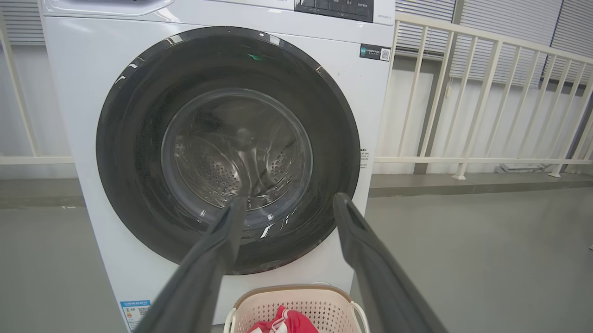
Prompt: Looking at this photo, what's the depth of point column 357, row 18?
(A) 660 millimeters (B) 412 millimeters (C) 1057 millimeters (D) 257 millimeters
Response: B

Prompt: Looking at this photo, what's the depth of point column 149, row 29?
(A) 352 millimeters (B) 1423 millimeters (C) 708 millimeters
Response: A

Prompt: Looking at this photo, what's the depth of point column 519, row 134?
(A) 1737 millimeters (B) 2765 millimeters
Response: A

Prompt: Looking at this photo, what's the depth of point column 528, row 112?
(A) 811 millimeters (B) 3447 millimeters (C) 394 millimeters (D) 1672 millimeters
Response: D

Prompt: Looking at this photo, what's the depth of point column 181, row 112?
(A) 407 millimeters (B) 195 millimeters (C) 93 millimeters
Response: A

